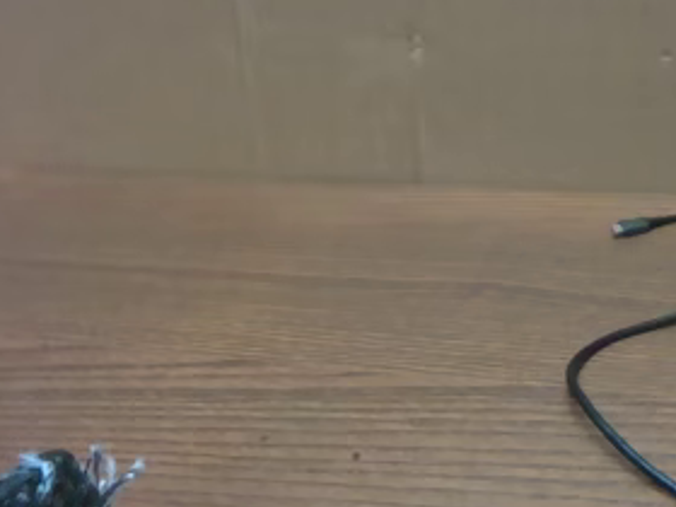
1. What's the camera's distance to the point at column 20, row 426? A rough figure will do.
Estimated at 435 mm.
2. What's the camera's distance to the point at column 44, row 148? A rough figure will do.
Estimated at 775 mm.
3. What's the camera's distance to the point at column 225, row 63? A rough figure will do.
Estimated at 672 mm.
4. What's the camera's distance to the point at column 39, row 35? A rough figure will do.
Estimated at 722 mm.
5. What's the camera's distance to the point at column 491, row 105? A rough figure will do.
Estimated at 607 mm.
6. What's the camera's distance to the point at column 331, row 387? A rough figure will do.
Estimated at 428 mm.
